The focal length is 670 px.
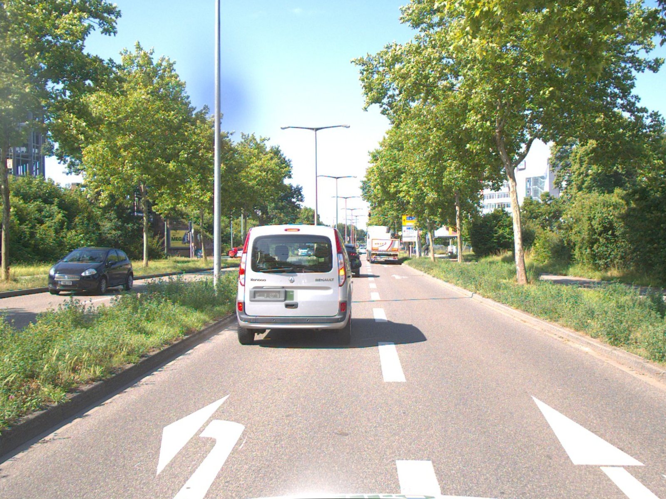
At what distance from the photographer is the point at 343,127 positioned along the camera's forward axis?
50915 millimetres

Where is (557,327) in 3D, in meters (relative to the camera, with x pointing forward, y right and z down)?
(11.90, 3.99, 1.32)

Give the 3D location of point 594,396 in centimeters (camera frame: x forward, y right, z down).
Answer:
(680, 266, 143)

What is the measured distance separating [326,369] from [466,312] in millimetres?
7766

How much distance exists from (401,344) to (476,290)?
11367 mm

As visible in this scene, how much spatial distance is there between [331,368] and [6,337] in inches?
150

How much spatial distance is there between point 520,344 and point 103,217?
2500 inches

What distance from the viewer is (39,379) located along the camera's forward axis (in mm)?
6623

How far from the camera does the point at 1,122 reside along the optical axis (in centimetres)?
2341

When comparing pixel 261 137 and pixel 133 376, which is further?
pixel 261 137

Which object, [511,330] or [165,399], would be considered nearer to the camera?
[165,399]

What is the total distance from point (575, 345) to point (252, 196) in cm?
6180

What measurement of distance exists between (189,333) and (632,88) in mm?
20297

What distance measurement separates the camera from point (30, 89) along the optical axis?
21012 millimetres

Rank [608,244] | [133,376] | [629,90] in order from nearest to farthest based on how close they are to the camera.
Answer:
[133,376]
[629,90]
[608,244]

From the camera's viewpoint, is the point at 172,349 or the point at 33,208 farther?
the point at 33,208

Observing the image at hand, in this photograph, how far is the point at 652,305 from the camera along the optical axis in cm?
1183

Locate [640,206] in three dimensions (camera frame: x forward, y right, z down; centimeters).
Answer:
(2583, 1193, -159)

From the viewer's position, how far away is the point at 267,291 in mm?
9411

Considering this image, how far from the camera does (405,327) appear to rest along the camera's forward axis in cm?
1260

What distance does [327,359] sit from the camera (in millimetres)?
9137

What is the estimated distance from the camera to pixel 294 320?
9330 millimetres

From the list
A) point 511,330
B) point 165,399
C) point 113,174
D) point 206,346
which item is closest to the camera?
point 165,399
